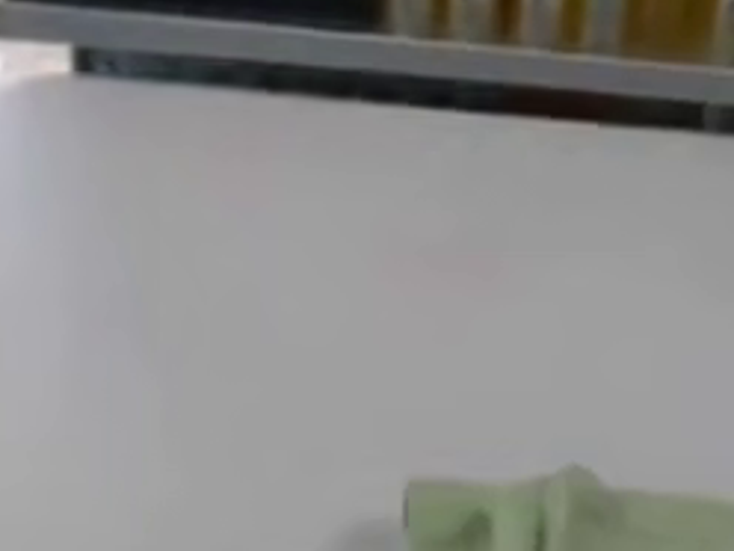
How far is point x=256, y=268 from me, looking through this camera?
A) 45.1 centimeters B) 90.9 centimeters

A

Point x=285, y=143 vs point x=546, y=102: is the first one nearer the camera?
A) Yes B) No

A

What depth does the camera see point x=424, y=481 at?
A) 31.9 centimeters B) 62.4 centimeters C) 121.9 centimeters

A

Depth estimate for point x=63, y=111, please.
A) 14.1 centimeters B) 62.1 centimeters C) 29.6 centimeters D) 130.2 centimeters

B

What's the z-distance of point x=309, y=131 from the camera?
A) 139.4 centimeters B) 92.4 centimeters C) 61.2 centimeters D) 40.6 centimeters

C

